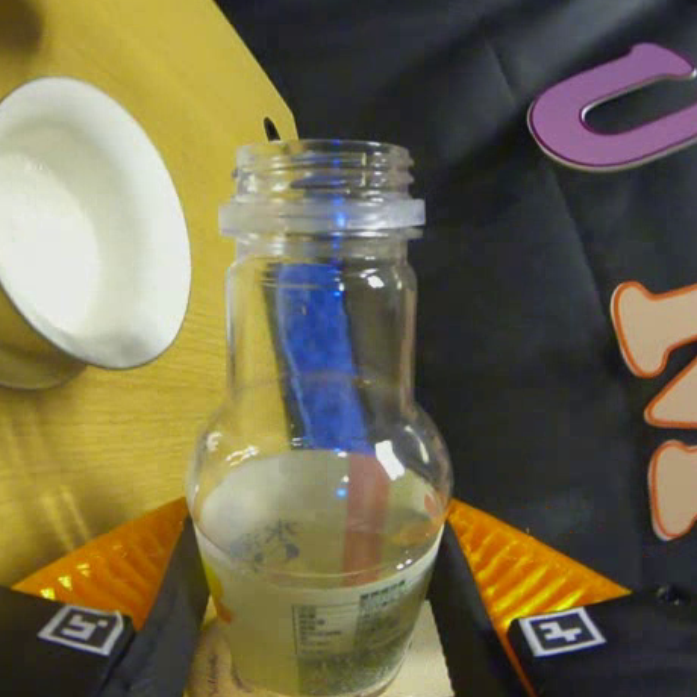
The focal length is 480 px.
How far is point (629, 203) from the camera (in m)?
0.520
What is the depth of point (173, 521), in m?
0.118
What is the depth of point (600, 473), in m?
0.447
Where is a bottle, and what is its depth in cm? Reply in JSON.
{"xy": [317, 481], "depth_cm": 9.1}
